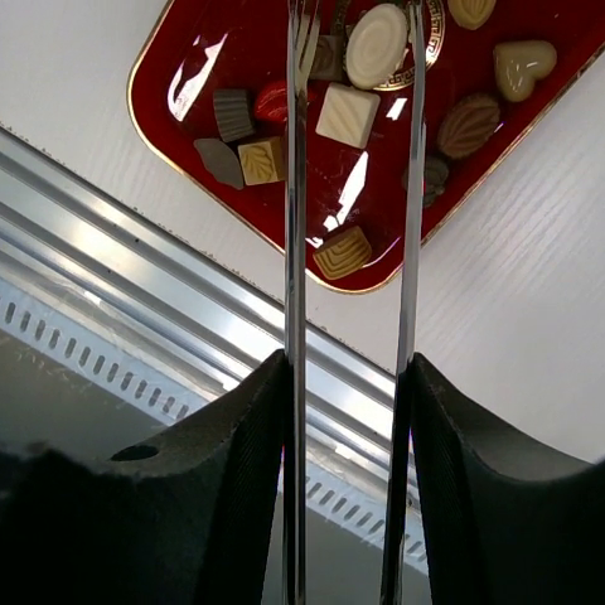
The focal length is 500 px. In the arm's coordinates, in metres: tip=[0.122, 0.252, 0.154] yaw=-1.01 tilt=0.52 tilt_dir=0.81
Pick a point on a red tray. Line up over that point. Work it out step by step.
Red tray: at (242, 32)
Spot straight below the gripper: (386, 248)
Gap right in the picture ≈ -0.074 m
Gap up in the picture ≈ 0.108 m
Picture right, in the arm's axes = (cos(yaw), sin(yaw)) = (cos(-1.01), sin(-1.01)) = (0.532, -0.847)
Picture up, in the arm's axes = (-sin(yaw), cos(yaw)) = (0.847, 0.532)
Move = gap right * picture right + gap up * picture up = -0.074 * (0.532, -0.847) + 0.108 * (0.847, 0.532) = (0.052, 0.120) m
Goal = tip + move = (0.122, 0.252) + (0.052, 0.120) = (0.174, 0.372) m
Length of the move = sqrt(0.052^2 + 0.120^2) = 0.131 m
Lined up already (within 0.02 m)? 0.131 >= 0.02, so no
